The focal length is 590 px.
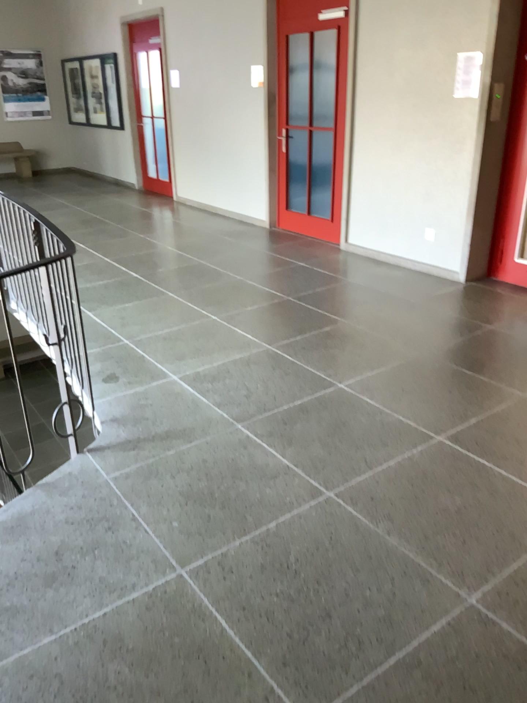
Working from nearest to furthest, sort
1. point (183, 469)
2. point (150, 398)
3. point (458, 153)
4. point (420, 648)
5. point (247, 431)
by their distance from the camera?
point (420, 648) → point (183, 469) → point (247, 431) → point (150, 398) → point (458, 153)

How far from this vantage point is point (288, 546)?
2.14 m

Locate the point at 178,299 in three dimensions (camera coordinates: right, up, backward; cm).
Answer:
(-67, 35, -467)

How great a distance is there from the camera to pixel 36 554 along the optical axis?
6.93 feet

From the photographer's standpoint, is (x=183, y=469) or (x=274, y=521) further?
(x=183, y=469)

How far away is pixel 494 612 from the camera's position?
1.86 m

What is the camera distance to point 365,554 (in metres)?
2.10

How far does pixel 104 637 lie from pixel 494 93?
14.4ft

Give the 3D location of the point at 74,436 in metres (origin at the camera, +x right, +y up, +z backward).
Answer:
(-0.86, -0.42, -2.68)

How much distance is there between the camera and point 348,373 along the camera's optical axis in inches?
135

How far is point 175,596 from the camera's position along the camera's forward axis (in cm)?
194

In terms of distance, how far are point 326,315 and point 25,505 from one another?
2.53 meters

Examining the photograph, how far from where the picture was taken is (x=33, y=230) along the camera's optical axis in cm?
369

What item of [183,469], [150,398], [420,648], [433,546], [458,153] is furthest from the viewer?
[458,153]

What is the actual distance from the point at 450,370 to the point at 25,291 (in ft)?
9.79

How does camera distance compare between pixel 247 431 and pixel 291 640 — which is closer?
pixel 291 640

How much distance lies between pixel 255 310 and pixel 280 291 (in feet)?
1.59

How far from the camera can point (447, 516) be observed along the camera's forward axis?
90.0 inches

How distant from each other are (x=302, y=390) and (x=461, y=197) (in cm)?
246

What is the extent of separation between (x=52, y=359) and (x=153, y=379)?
3.08 ft

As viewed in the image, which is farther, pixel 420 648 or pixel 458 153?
pixel 458 153

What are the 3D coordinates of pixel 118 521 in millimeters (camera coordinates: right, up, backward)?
(-559, -689, -2277)

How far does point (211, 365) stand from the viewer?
3551 mm
